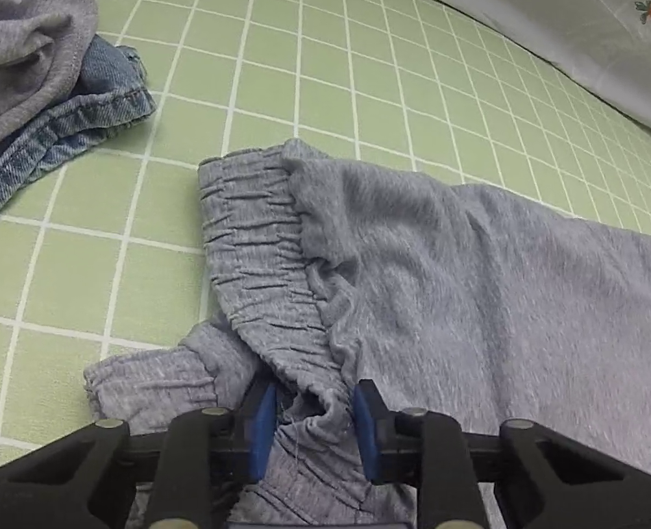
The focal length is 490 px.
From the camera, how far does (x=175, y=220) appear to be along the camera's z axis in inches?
8.54

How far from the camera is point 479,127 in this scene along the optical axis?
354 millimetres

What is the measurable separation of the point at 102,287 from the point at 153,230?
3.7 cm

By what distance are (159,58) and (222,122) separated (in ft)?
0.21

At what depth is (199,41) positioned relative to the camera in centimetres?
28.2

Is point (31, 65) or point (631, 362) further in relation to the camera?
point (631, 362)

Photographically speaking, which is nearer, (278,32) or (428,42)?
(278,32)

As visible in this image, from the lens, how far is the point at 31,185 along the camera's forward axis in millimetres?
195

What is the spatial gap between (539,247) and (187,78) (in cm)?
24.0

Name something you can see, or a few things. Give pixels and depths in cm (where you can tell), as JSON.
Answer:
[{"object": "elastic waistband", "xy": [265, 253]}, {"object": "green checked sheet", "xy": [317, 39], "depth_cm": 32.9}, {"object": "grey sweatpants", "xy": [512, 298], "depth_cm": 25.0}]

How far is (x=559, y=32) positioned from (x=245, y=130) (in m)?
0.43

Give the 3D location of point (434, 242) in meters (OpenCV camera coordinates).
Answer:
(0.054, -0.011, 0.236)

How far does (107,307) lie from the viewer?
18.5cm

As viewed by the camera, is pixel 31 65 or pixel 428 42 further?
pixel 428 42

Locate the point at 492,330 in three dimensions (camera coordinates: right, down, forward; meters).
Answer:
(0.085, 0.033, 0.233)

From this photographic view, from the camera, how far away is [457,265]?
0.24 meters

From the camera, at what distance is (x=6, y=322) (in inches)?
6.45

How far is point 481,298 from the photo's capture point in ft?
0.79
